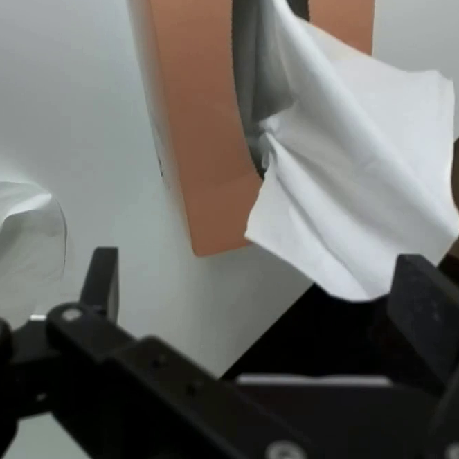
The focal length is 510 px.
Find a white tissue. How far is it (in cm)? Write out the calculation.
Location: (354, 207)
Edge pixels: (261, 127), (453, 138)
Size in the image = √((453 − 261)² + (138 − 127)²) = 192 px
Actual size ≈ 9.2 cm
Depth = focal length × actual size / size in the image = 510 × 9.2 / 192 = 24.4 cm
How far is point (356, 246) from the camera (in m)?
0.22
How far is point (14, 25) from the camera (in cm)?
34.9
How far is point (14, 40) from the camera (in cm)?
35.4
